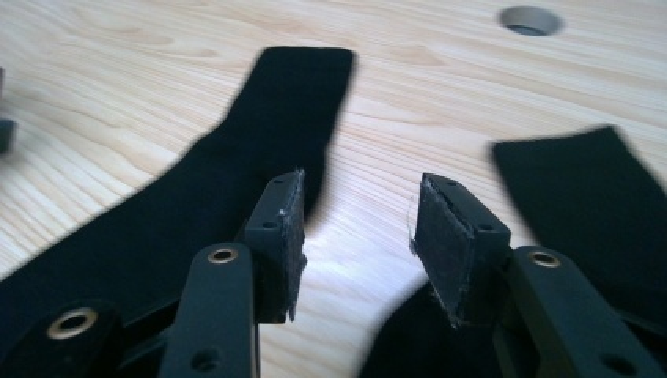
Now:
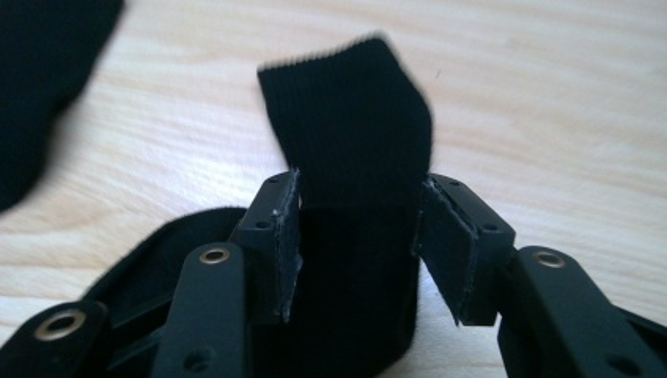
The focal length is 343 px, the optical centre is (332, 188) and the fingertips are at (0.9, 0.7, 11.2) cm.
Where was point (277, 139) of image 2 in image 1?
[518, 208]
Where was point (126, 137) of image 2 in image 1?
[375, 186]
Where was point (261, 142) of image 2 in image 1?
[498, 209]
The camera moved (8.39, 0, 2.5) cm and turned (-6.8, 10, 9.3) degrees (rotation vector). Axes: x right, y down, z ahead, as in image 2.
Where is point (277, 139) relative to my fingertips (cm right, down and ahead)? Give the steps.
Same point in image 1: (518, 208)
Lens distortion: small
Corrected for the turn = (518, 208) rotated by (6.8, -10, -9.3) degrees = (445, 144)
Disparity in x = 445 - 277 = 168 px
Pixels from centre = 445 - 332 = 113 px
Depth = (focal length · move right - pixels from centre · move ahead) / disparity = (343 · 8.39 - 113 · 2.5) / 168 = (2877.77 - 282.5) / 168 = 2595.27 / 168 = 15.4 cm
Right of the camera = (x - centre x) · depth / focal length = (277 - 332) · 15.4 / 343 = -2.5 cm
Down from the camera = (y - centre y) · depth / focal length = (139 - 188) · 15.4 / 343 = -2.2 cm
Offset = (right, down, depth) - fingertips = (-2.5, -2.2, 15.4) - (0.9, 0.7, 11.2) = (-3.4, -2.9, 4.2) cm
Would closing now pinch that exact spot? no
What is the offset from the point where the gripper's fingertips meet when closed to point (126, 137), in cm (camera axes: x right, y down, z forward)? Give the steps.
Same point in image 1: (375, 186)
Lens distortion: small
Corrected for the turn = (375, 186) rotated by (6.8, -10, -9.3) degrees = (311, 143)
Disparity in x = 311 - 126 = 185 px
Pixels from centre = 311 - 332 = -21 px
Depth = (focal length · move right - pixels from centre · move ahead) / disparity = (343 · 8.39 - (-21) · 2.5) / 185 = (2877.77 - (-52.5)) / 185 = 2930.27 / 185 = 15.8 cm
Right of the camera = (x - centre x) · depth / focal length = (126 - 332) · 15.8 / 343 = -9.5 cm
Down from the camera = (y - centre y) · depth / focal length = (137 - 188) · 15.8 / 343 = -2.3 cm
Offset = (right, down, depth) - fingertips = (-9.5, -2.3, 15.8) - (0.9, 0.7, 11.2) = (-10.4, -3.0, 4.6) cm
Would closing now pinch that exact spot? no
